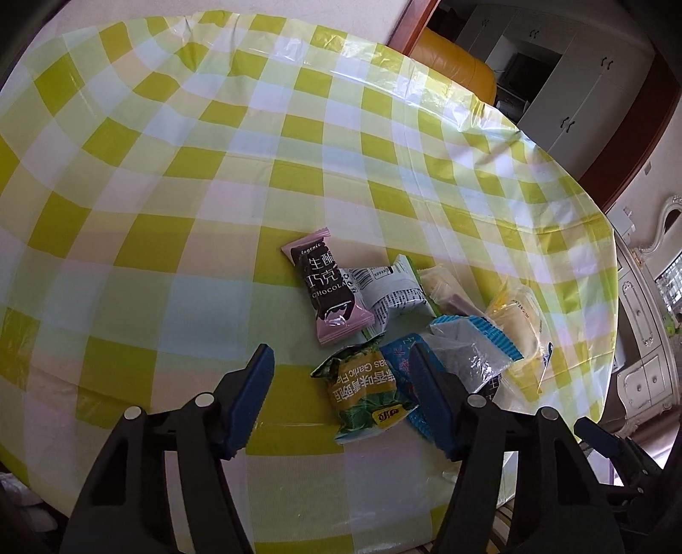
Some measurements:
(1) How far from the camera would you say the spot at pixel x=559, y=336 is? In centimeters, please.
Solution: 28.4 centimeters
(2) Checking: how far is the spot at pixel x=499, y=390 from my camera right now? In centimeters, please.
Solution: 15.3 centimeters
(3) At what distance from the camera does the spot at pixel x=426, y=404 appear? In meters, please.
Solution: 0.088 meters
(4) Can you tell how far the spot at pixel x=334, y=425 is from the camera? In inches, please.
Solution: 5.5 inches
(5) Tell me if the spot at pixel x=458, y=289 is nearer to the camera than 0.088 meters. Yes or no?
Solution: no
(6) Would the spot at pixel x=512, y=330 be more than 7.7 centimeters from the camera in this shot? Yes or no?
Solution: yes
